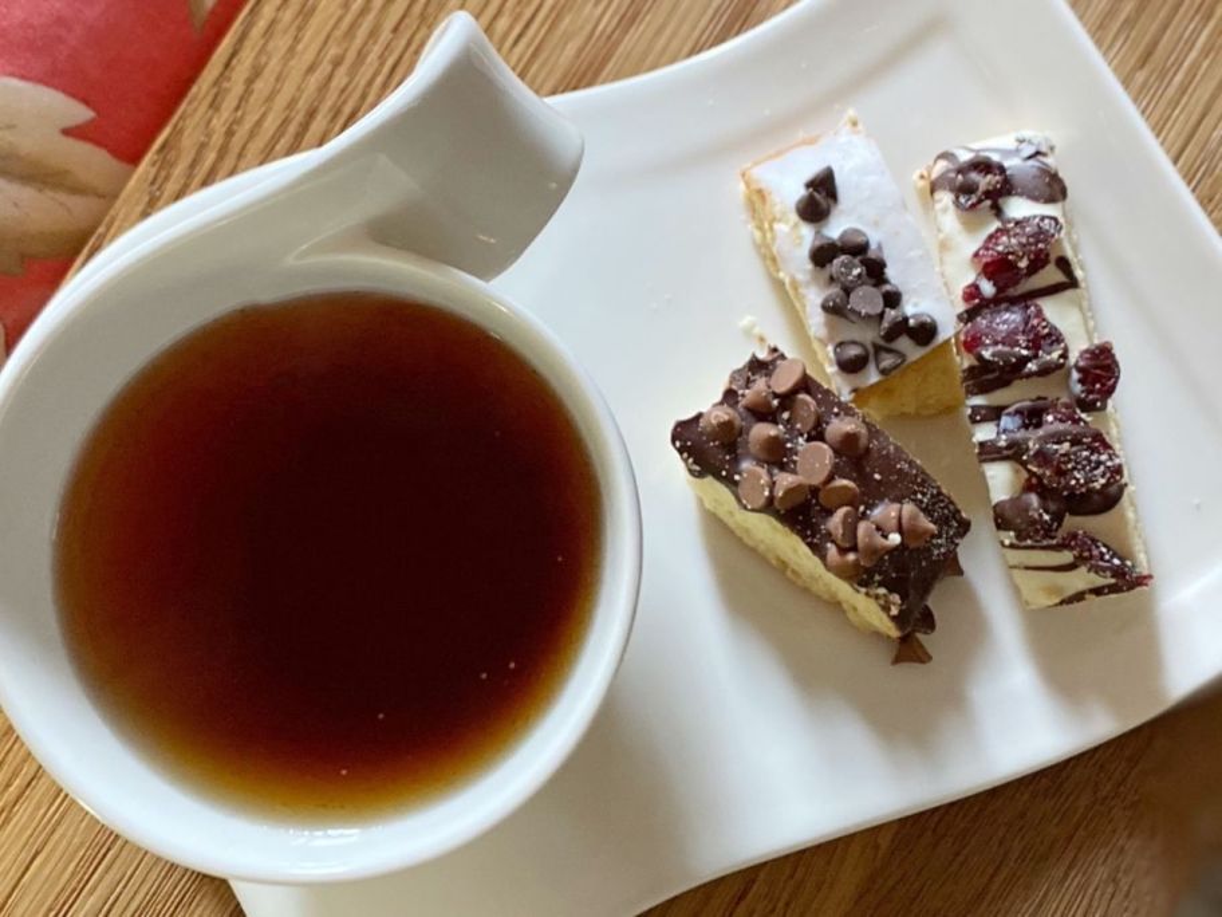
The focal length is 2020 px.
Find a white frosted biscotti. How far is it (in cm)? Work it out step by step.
Pixel: (1033, 373)
Endpoints: (985, 144), (1085, 598)
Size in pixels = sqrt((1085 - 985)^2 + (598 - 144)^2) = 465 px
Physical size: about 8.2 cm
Distance = focal length * physical size / size in pixels = 2020 * 8.2 / 465 = 35.6 cm
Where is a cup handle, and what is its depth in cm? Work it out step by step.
Pixel: (450, 160)
Endpoints: (308, 208), (568, 122)
Size in pixels = sqrt((568 - 308)^2 + (208 - 122)^2) = 274 px
Physical size: about 4.0 cm
Distance = focal length * physical size / size in pixels = 2020 * 4.0 / 274 = 29.5 cm
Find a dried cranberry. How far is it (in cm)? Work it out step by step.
Pixel: (1012, 345)
Endpoints: (972, 355), (1060, 333)
Size in pixels = sqrt((1060 - 972)^2 + (355 - 333)^2) = 91 px
Physical size: about 1.6 cm
Distance = focal length * physical size / size in pixels = 2020 * 1.6 / 91 = 35.5 cm
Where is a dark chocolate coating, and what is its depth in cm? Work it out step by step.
Pixel: (863, 472)
Endpoints: (721, 402), (946, 569)
Size in pixels = sqrt((946 - 721)^2 + (569 - 402)^2) = 280 px
Physical size: about 4.8 cm
Distance = focal length * physical size / size in pixels = 2020 * 4.8 / 280 = 34.6 cm
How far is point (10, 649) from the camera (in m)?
0.302
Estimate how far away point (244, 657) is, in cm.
32.4
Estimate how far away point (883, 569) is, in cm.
34.1
